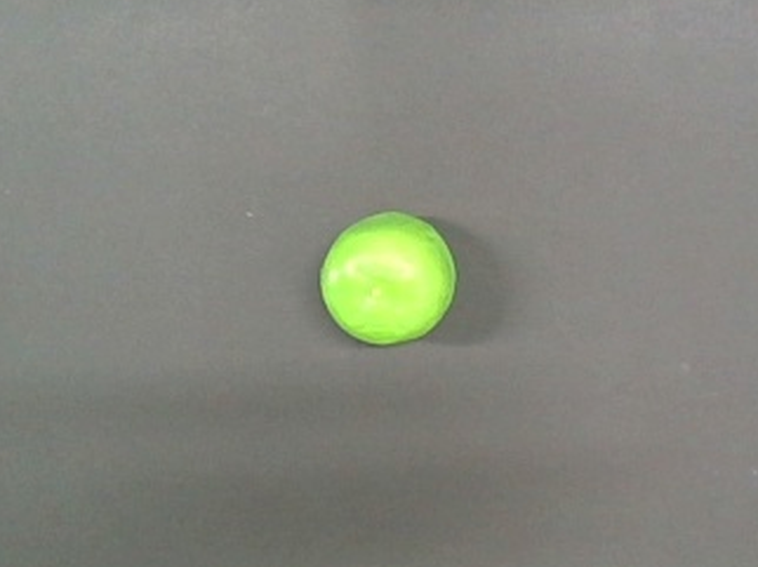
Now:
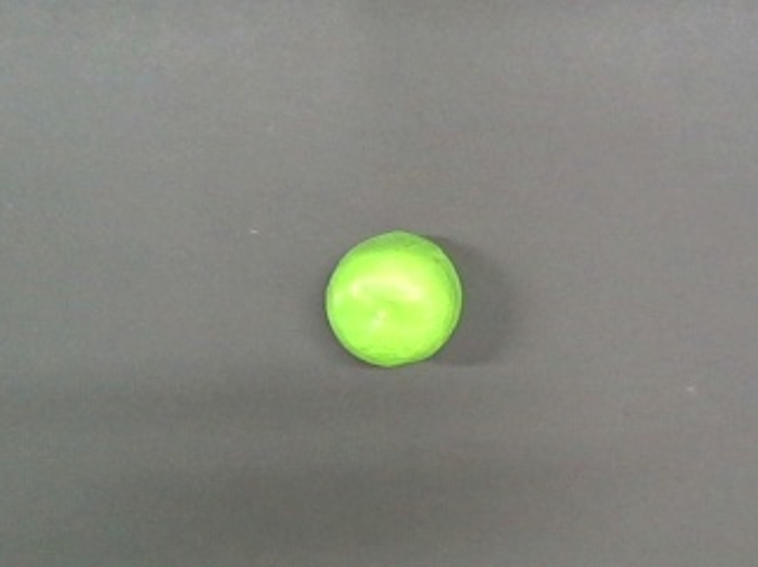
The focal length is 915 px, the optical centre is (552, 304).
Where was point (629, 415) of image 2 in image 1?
[623, 393]
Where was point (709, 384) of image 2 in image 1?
[702, 362]
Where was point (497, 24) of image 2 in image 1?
[488, 5]
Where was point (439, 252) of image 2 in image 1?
[432, 232]
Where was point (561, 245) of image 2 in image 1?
[553, 225]
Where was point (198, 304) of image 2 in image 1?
[195, 287]
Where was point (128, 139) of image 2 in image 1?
[123, 123]
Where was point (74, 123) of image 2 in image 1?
[70, 108]
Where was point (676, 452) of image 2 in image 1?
[670, 430]
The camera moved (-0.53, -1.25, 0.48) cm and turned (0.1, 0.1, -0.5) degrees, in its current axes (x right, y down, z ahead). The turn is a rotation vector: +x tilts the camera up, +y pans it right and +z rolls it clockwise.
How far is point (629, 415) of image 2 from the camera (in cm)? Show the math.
Match in image 1: (623, 393)
Lens distortion: small
Without the rotation = (623, 393) rotated by (-0.1, -0.1, 0.5) degrees = (621, 395)
Shift in y = 395 − 415 = -20 px
Pixels from centre = 395 − 304 = 91 px
Depth = (focal length × move down − pixels from centre × move ahead) ÷ shift = (915 × (-1.25) − 91 × 0.48) ÷ (-20) = (-1143.75 − 43.68) ÷ (-20) = -1187.43 ÷ (-20) = 59.4 cm
